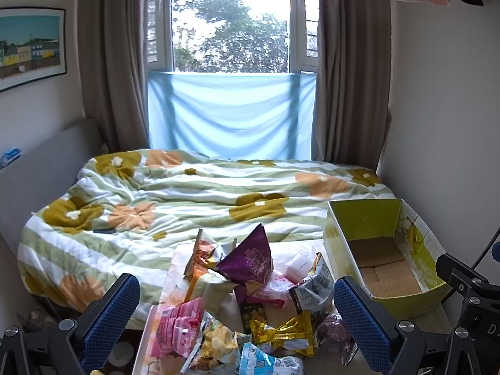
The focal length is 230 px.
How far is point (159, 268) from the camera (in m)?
0.80
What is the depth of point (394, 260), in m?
0.50
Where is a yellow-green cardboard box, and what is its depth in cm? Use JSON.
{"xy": [382, 217], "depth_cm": 57.0}
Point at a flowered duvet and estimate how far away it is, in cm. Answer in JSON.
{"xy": [132, 205], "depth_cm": 112.8}
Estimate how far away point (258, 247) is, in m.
0.47
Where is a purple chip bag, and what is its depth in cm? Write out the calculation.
Position in the image: (249, 261)
Endpoints: (237, 245), (268, 276)
Size in the image = √((268 − 237)² + (276 − 245)²) = 44 px
Physical size ≈ 9.0 cm
Distance = focal length × physical size ÷ size in the image = 230 × 9.0 ÷ 44 = 47.0 cm
